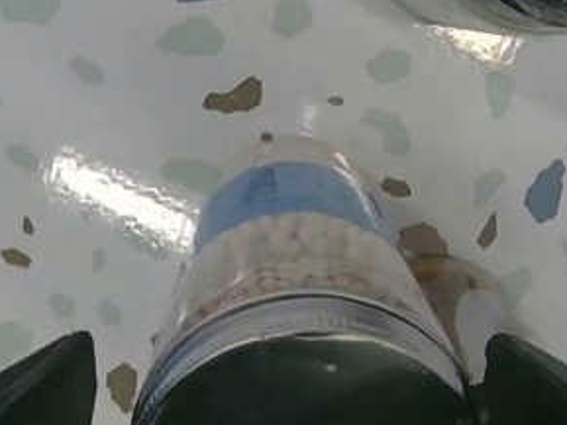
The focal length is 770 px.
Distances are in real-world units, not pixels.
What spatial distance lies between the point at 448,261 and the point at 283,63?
87 mm

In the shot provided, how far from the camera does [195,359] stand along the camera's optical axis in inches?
4.50

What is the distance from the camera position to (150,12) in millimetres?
243

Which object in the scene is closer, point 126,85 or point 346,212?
point 346,212

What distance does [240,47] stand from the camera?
24.7 centimetres

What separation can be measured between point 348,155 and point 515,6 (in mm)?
116

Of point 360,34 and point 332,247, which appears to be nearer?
point 332,247

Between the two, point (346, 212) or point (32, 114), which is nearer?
point (346, 212)

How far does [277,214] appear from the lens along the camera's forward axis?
163 millimetres

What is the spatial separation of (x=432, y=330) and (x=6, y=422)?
0.216 ft

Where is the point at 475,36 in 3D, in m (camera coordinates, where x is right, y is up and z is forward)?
(0.061, 0.056, 0.247)

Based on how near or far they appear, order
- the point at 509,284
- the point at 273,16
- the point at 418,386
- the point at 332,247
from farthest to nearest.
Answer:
1. the point at 509,284
2. the point at 273,16
3. the point at 332,247
4. the point at 418,386

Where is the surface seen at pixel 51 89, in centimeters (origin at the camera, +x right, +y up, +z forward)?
(-7.3, 3.9, 24.9)

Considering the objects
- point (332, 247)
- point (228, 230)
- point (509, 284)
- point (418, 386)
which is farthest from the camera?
point (509, 284)

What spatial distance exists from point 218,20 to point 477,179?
99 mm

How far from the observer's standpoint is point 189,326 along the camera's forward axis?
12.6 centimetres

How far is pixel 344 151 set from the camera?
25.5 centimetres

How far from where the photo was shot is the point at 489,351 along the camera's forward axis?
140 millimetres

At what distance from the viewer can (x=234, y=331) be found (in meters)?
0.115

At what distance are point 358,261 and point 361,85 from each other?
0.123 m

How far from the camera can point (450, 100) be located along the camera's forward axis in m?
0.252

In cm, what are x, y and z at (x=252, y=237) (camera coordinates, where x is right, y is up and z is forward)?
(-0.6, -0.5, 15.1)

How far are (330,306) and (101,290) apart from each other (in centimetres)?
16.6
